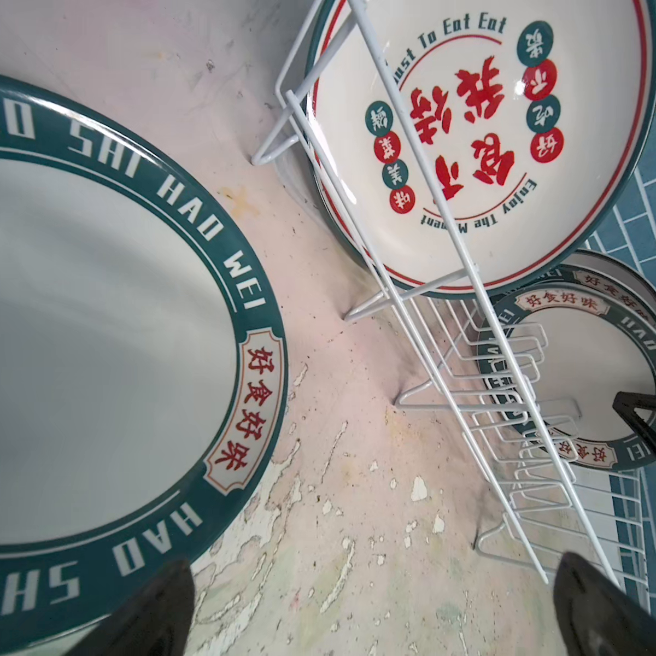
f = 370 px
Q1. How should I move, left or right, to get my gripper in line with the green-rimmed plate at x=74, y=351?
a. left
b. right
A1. a

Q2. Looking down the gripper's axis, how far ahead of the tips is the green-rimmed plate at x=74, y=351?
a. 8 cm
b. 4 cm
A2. a

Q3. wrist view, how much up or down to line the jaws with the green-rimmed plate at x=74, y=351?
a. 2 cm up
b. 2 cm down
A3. a

